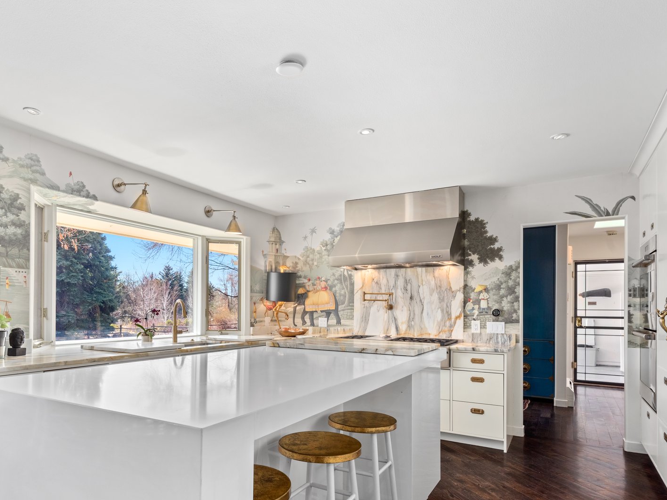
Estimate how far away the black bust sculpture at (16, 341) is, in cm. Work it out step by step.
Endpoints: (16, 327), (16, 356)
Real size ~ 18.5 cm
Size in the image = 356 - 327 = 29 px
Focal length ~ 440 px
Depth = focal length * real size / size in the image = 440 * 18.5 / 29 = 280.7 cm
